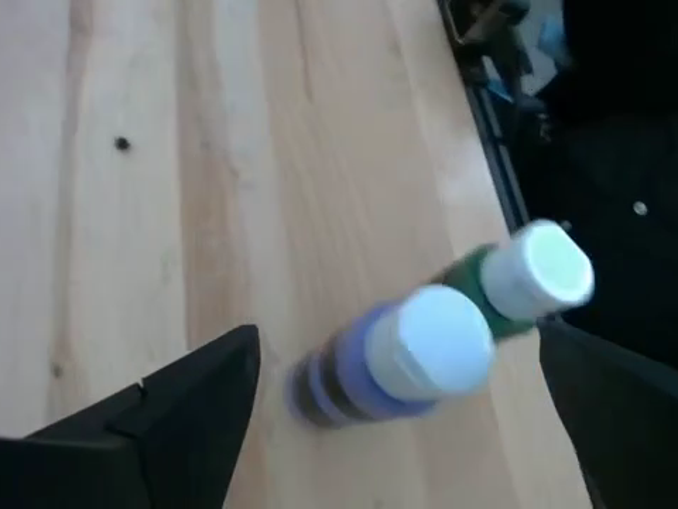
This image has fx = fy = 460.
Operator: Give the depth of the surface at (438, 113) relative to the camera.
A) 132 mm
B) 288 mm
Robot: B
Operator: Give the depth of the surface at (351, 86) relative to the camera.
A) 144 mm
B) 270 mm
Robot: B
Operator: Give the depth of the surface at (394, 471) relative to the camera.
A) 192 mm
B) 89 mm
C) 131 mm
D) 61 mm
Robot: A
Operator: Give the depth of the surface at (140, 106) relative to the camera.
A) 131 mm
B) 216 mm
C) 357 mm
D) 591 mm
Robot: B
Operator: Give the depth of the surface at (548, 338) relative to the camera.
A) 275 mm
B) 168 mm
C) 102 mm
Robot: C
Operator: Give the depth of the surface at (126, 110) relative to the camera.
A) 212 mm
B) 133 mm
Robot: A
